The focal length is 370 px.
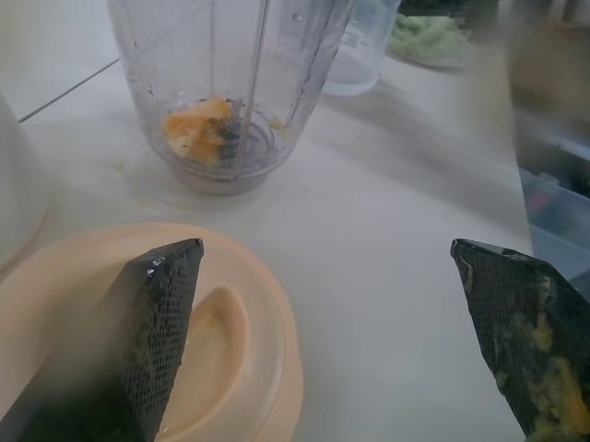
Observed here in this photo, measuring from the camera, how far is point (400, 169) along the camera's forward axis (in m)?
0.298

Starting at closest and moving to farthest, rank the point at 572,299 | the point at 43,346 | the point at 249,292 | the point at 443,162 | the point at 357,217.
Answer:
the point at 572,299 < the point at 43,346 < the point at 249,292 < the point at 357,217 < the point at 443,162

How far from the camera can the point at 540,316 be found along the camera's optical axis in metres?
0.065

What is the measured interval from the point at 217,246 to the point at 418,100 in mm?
308

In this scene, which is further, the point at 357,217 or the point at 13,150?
the point at 357,217

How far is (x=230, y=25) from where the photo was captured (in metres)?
0.141

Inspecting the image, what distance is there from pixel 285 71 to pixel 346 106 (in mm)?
189

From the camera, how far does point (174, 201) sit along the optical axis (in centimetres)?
22.5

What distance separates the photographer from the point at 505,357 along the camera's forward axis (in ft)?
0.243

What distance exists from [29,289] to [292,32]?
15.4cm

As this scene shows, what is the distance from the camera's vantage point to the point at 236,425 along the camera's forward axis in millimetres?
131

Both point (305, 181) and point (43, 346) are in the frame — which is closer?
point (43, 346)

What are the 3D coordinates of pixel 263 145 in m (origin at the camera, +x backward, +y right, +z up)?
(-0.211, -0.018, 0.046)

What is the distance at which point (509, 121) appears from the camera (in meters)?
0.417

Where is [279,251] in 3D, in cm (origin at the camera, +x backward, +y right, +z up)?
(-21.6, -0.8, -1.6)

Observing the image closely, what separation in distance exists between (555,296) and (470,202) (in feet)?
0.822

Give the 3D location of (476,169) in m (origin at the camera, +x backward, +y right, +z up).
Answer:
(-0.329, 0.168, 0.050)

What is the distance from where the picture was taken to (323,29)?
160 millimetres

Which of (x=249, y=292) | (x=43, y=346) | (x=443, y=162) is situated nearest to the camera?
(x=43, y=346)

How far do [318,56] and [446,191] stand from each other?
0.565ft

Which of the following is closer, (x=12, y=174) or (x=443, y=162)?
(x=12, y=174)

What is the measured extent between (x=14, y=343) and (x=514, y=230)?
0.320 m

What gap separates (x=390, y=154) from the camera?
31.0 centimetres
